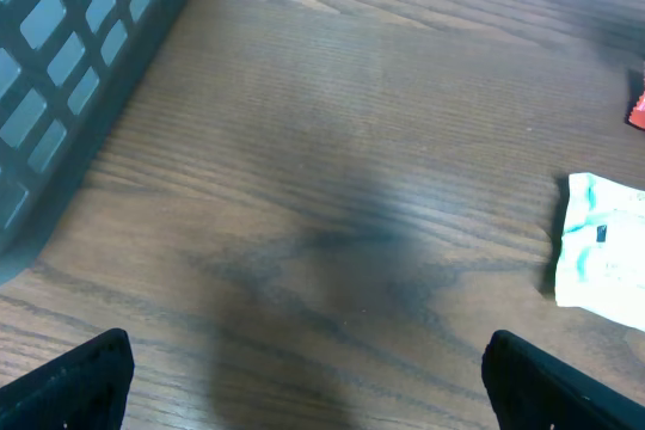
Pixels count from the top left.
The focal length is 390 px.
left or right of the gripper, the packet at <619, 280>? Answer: right
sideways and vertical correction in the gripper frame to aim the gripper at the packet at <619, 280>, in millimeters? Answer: 170 right, 50 down
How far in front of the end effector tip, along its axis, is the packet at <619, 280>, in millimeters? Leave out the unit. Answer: 101
